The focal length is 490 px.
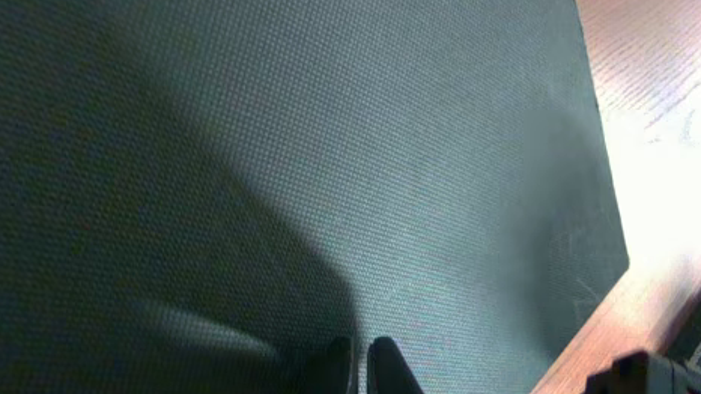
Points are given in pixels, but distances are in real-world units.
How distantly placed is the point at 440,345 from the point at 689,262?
0.463m

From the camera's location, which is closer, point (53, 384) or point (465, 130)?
point (53, 384)

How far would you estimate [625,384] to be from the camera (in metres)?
0.168

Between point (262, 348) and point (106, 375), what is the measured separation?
0.079ft

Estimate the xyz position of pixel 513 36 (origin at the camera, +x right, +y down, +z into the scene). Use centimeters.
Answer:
(3.8, -3.8, 11.3)

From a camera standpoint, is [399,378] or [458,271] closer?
[399,378]

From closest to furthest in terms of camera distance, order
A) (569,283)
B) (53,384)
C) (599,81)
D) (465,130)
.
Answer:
(53,384), (465,130), (569,283), (599,81)

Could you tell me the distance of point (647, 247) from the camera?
39.6 centimetres

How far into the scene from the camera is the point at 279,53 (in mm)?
79

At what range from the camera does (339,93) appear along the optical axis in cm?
8.7

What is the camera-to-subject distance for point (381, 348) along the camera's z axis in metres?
0.086

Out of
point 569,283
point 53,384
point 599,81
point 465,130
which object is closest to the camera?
point 53,384

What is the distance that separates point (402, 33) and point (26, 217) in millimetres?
69

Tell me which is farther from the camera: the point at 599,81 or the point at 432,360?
the point at 599,81

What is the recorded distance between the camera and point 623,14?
1.065 ft

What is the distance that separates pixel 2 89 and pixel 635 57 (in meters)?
0.386

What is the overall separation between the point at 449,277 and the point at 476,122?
0.116ft

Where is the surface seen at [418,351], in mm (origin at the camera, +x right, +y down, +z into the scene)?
(15, 34, 108)

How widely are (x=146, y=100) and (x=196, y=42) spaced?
0.011 meters

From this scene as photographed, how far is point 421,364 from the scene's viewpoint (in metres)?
0.109

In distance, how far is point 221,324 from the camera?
79mm

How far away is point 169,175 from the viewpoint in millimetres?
72

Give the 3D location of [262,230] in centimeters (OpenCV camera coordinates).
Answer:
(-1.5, 0.6, 8.2)
